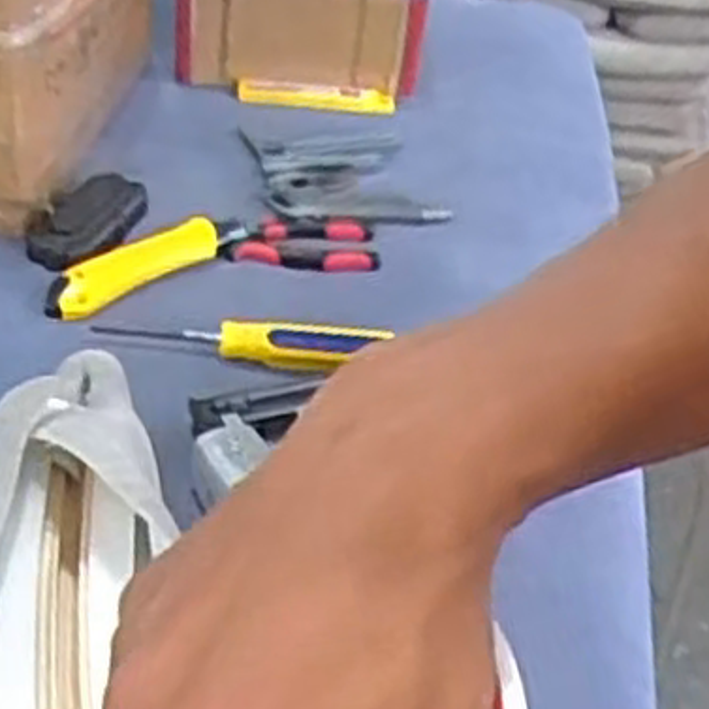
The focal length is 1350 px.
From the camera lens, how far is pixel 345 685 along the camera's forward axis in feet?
0.907

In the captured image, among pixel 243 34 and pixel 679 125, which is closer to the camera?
pixel 243 34

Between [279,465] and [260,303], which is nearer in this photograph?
[279,465]

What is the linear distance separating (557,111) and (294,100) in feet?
0.736

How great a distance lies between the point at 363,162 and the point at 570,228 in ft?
0.571

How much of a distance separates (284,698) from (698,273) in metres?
0.140

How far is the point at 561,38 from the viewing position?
1.235 metres

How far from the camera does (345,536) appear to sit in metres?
0.288

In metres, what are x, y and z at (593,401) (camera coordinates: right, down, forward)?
(0.054, 0.010, 0.308)

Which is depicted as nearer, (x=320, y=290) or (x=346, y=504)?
(x=346, y=504)

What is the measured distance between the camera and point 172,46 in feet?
3.958

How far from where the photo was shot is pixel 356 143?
3.599 feet

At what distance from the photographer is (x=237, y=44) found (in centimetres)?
114.0

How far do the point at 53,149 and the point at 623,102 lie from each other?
4.209 feet

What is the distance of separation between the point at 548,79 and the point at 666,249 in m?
0.873

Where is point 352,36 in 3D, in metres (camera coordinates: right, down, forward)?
(-0.002, -0.271, 1.142)

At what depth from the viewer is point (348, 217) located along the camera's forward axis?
1004 millimetres

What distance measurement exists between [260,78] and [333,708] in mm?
939

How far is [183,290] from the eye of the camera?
0.917 metres

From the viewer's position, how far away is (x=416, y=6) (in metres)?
1.149

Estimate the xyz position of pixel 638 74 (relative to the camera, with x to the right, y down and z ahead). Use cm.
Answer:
(41.9, -41.5, 201.4)

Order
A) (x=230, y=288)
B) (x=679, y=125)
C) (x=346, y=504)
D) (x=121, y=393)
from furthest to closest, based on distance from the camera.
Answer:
(x=679, y=125) → (x=230, y=288) → (x=121, y=393) → (x=346, y=504)

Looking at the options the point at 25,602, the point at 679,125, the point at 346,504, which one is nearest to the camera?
the point at 346,504
